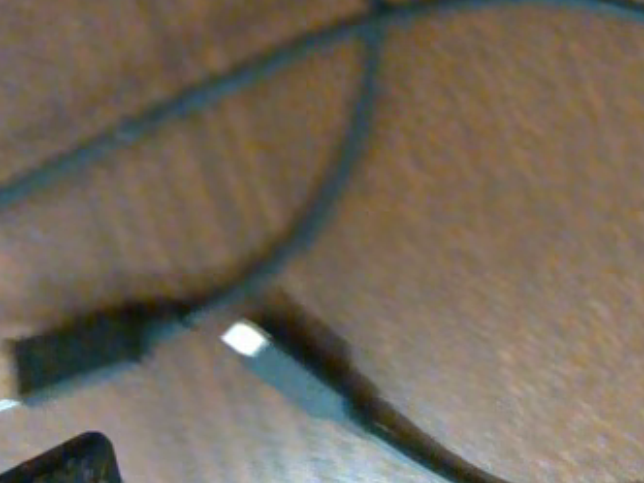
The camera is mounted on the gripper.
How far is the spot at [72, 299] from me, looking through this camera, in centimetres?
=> approx. 15.5 centimetres
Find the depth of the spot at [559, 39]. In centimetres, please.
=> approx. 13.3 centimetres
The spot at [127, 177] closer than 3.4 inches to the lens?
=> no
